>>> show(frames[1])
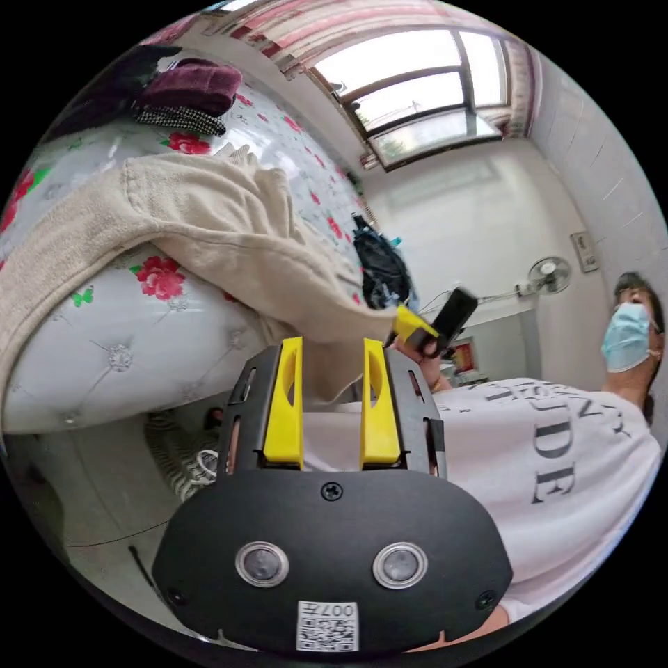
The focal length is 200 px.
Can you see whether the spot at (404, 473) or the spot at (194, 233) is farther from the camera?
Between the spot at (404, 473) and the spot at (194, 233), the object deeper in the scene is the spot at (194, 233).

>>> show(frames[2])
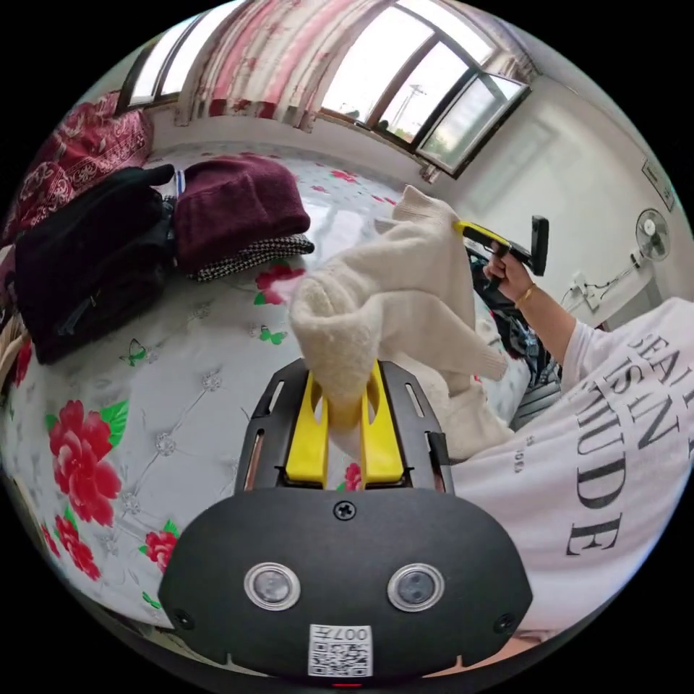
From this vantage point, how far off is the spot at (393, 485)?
Measured from the camera, the spot at (393, 485) is 0.061 meters away.

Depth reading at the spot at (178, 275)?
The spot at (178, 275) is at a depth of 0.304 meters.

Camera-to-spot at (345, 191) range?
The distance between the camera and the spot at (345, 191) comes out to 0.874 meters.

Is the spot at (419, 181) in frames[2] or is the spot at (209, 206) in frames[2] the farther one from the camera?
From the camera's viewpoint, the farther of the spot at (419, 181) in frames[2] and the spot at (209, 206) in frames[2] is the spot at (419, 181) in frames[2].

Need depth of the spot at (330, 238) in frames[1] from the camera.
As far as I can tell, the spot at (330, 238) in frames[1] is 0.785 meters from the camera.

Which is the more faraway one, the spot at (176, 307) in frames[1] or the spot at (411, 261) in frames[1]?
Of the spot at (176, 307) in frames[1] and the spot at (411, 261) in frames[1], the more remote from the camera is the spot at (411, 261) in frames[1].

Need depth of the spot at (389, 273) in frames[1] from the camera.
The distance between the lens and the spot at (389, 273) in frames[1] is 1.116 meters.

